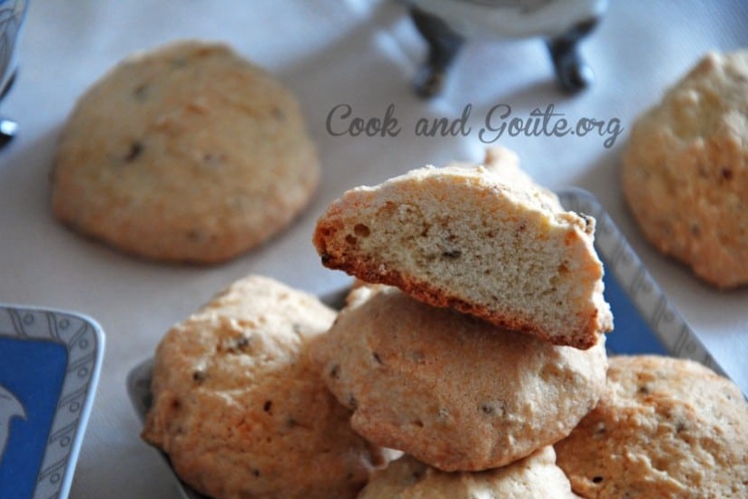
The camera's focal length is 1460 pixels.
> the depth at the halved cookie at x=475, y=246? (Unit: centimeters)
approximately 26.3 centimeters
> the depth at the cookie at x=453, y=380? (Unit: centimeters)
approximately 27.5 centimeters
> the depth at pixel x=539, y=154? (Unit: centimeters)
approximately 39.0 centimeters
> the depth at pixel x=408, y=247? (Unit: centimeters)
approximately 26.7 centimeters
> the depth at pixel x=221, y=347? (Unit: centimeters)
approximately 30.6 centimeters
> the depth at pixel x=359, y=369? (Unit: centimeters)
approximately 28.1 centimeters
